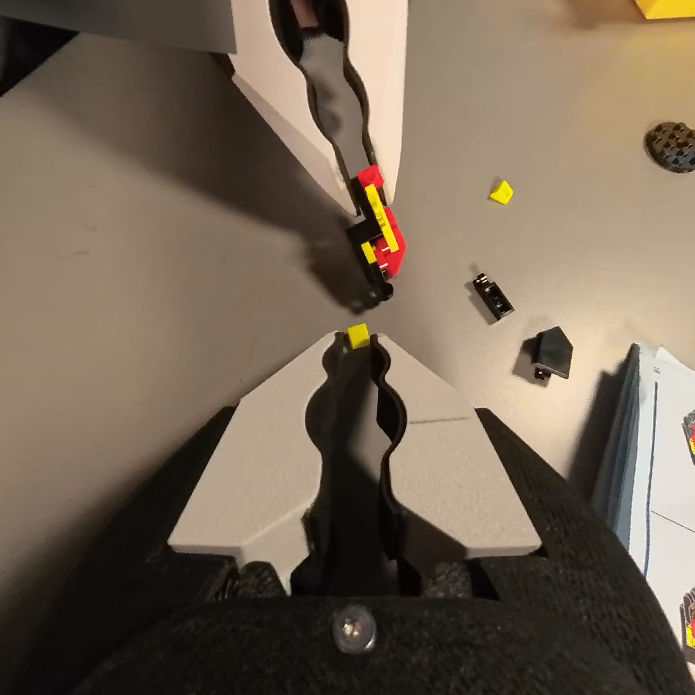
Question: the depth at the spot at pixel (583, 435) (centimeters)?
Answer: 14.9 centimetres

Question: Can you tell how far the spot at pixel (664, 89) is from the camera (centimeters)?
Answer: 22.7 centimetres

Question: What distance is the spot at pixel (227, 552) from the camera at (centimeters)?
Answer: 6.2 centimetres

